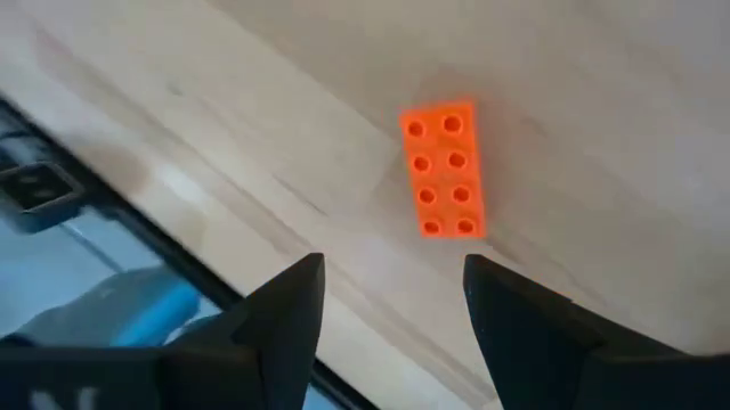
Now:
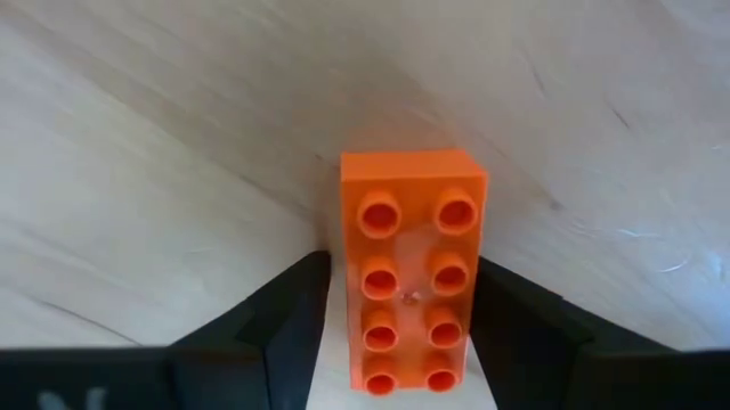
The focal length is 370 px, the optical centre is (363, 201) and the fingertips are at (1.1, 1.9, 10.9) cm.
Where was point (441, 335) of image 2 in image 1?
[459, 195]
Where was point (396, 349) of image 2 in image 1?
[435, 204]
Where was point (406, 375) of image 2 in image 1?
[444, 221]
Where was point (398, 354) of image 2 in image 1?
[437, 208]
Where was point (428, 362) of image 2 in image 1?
[455, 213]
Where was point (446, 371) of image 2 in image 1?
[467, 220]
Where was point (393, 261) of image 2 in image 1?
[425, 152]
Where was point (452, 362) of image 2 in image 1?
[469, 214]
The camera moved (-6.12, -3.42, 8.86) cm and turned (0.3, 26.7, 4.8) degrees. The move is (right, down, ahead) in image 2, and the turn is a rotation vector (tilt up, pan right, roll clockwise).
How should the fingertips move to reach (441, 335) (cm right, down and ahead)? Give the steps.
Same point in image 1: (459, 195)
Lens distortion: small
With the camera's turn undone = (459, 195) rotated by (-0.3, -26.7, -4.8) degrees = (283, 196)
Shift in x = 283 - 441 = -158 px
Pixels from centre = 283 - 363 = -80 px
Depth = (focal length * move right - pixels from centre * move ahead) / shift = (370 * (-6.12) - (-80) * 8.86) / (-158) = (-2264.4 - (-708.8)) / (-158) = -1555.6 / (-158) = 9.8 cm
Right of the camera = (x - centre x) * depth / focal length = (441 - 363) * 9.8 / 370 = 2.1 cm
Down from the camera = (y - centre y) * depth / focal length = (335 - 201) * 9.8 / 370 = 3.5 cm
Offset = (right, down, depth) - fingertips = (2.1, 3.5, 9.8) - (1.1, 1.9, 10.9) = (1.0, 1.6, -1.1) cm
Would closing now pinch that exact spot? maybe
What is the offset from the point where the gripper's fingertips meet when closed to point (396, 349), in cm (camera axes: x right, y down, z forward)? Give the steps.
Same point in image 1: (435, 204)
Lens distortion: small
With the camera's turn undone = (435, 204) rotated by (-0.3, -26.7, -4.8) degrees = (259, 207)
Shift in y = 207 - 349 = -142 px
Pixels from centre = 207 - 201 = 6 px
Depth = (focal length * move down - pixels from centre * move ahead) / shift = (370 * (-3.42) - 6 * 8.86) / (-142) = (-1265.4 - 53.16) / (-142) = -1318.56 / (-142) = 9.3 cm
Right of the camera = (x - centre x) * depth / focal length = (396 - 363) * 9.3 / 370 = 0.8 cm
Down from the camera = (y - centre y) * depth / focal length = (349 - 201) * 9.3 / 370 = 3.7 cm
Offset = (right, down, depth) - fingertips = (0.8, 3.7, 9.3) - (1.1, 1.9, 10.9) = (-0.3, 1.8, -1.6) cm
Would closing now pinch that exact spot? maybe
